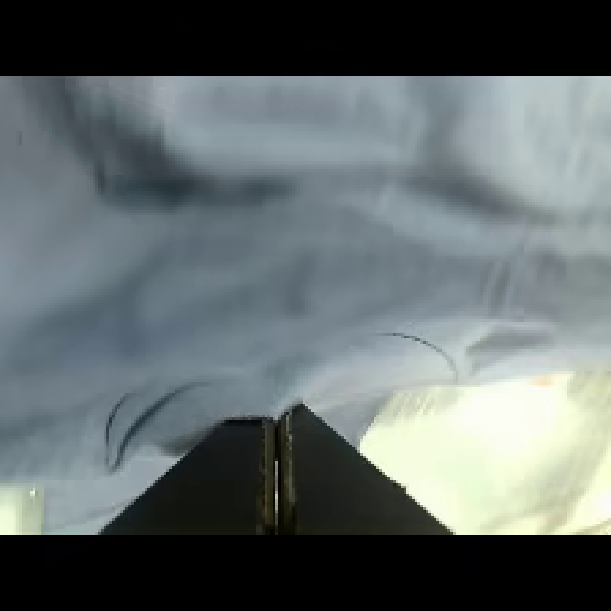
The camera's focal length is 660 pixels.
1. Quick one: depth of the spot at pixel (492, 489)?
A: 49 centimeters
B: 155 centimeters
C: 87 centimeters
A
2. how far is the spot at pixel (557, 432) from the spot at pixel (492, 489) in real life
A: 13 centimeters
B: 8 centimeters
B
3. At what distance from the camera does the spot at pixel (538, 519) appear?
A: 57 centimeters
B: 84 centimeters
A
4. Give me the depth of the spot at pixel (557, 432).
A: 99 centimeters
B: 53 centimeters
B
